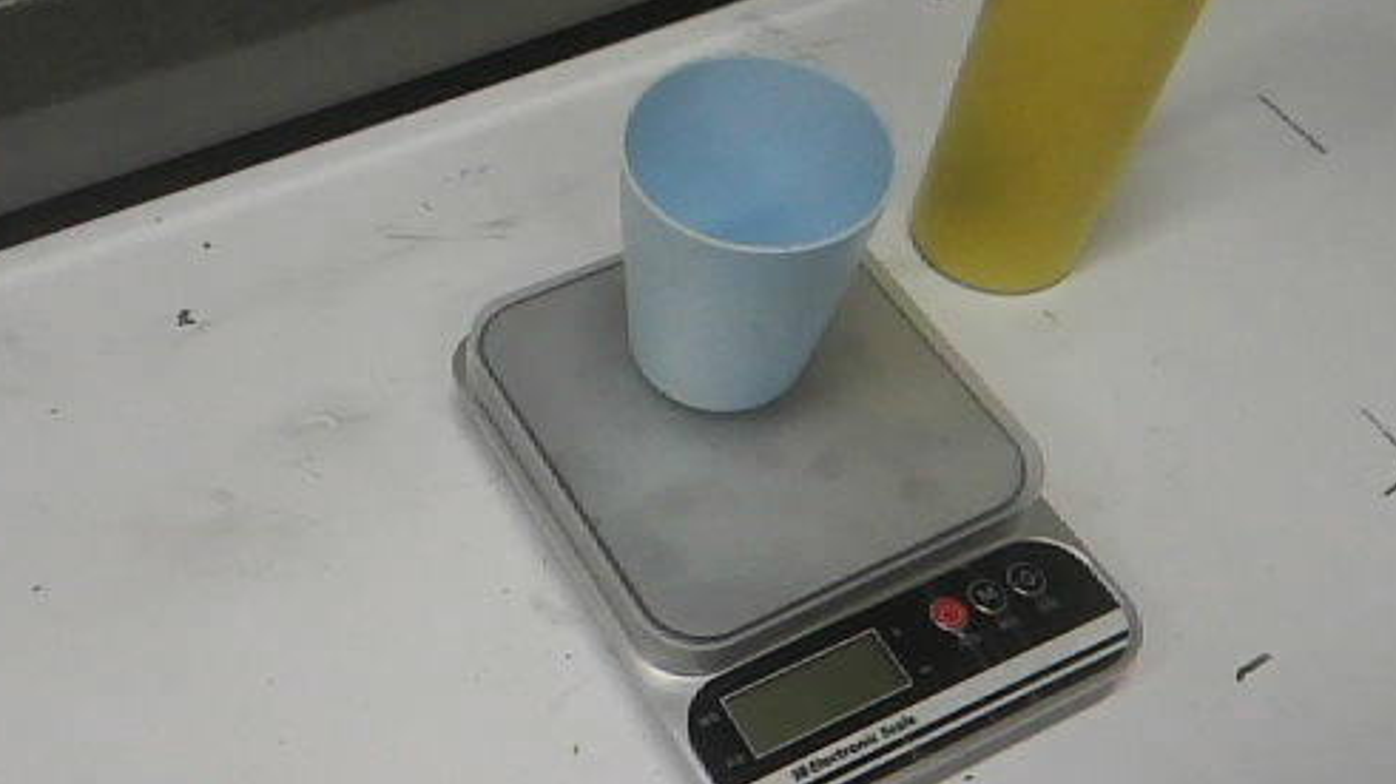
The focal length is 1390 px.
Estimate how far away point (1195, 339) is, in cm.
50.8
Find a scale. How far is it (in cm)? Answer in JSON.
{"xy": [845, 600], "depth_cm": 41.1}
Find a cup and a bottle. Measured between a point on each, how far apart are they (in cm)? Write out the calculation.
Cup: at (757, 160), depth ≈ 41.5 cm
Bottle: at (1073, 46), depth ≈ 42.8 cm
Difference across the image ≈ 10.5 cm
Depth difference = 42.8 − 41.5 = 1.3 cm
Distance = √(difference across the image² + depth difference²) = √(10.5² + 1.3²) = 10.6 cm
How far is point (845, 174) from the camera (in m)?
0.394
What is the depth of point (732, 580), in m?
0.405
